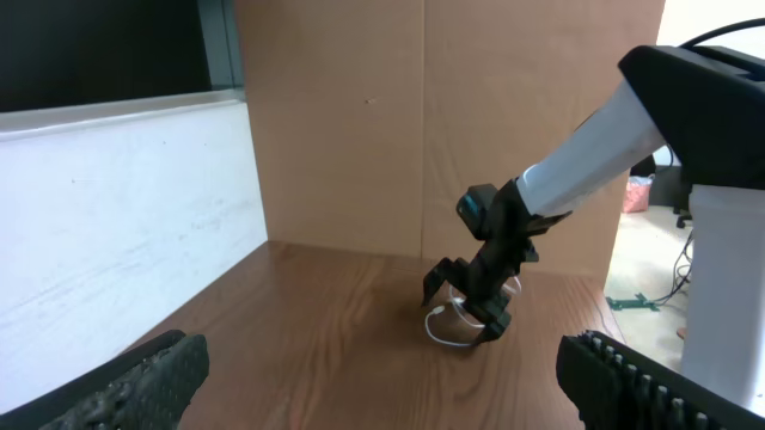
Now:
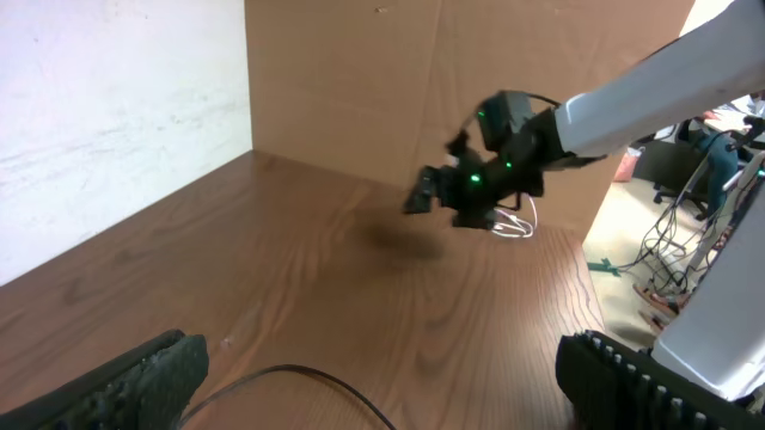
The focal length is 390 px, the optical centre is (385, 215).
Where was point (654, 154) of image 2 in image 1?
[666, 179]
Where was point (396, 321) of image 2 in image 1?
[424, 400]
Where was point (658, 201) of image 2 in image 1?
[681, 225]
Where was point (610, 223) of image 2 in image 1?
[636, 256]
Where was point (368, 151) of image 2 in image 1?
[377, 227]
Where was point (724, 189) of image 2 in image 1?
hidden
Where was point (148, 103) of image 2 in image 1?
[170, 216]
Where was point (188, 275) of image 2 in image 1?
[216, 377]
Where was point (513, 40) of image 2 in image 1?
[495, 109]
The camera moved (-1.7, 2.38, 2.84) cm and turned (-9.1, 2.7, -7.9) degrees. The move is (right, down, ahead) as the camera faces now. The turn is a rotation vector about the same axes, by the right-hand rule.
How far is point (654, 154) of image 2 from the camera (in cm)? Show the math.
Match in image 1: (666, 179)
Lens distortion: small
With the camera's turn undone = (666, 179) rotated by (9.1, -2.7, 7.9) degrees = (650, 155)
Shift in x = 650 - 654 = -4 px, too small to triangulate
Estimated depth ≈ 356.7 cm
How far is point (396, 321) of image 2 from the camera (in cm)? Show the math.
Match in image 1: (424, 400)
Lens distortion: small
With the camera's turn undone = (424, 400) rotated by (9.1, -2.7, 7.9) degrees = (384, 331)
Shift in x = 384 - 396 = -12 px
Pixels from centre = 384 - 385 = -1 px
Depth = (focal length * move right - pixels from centre * move ahead) / shift = (390 * (-1.7) - (-1) * 2.84) / (-12) = (-663 - (-2.84)) / (-12) = -660.16 / (-12) = 55.0 cm
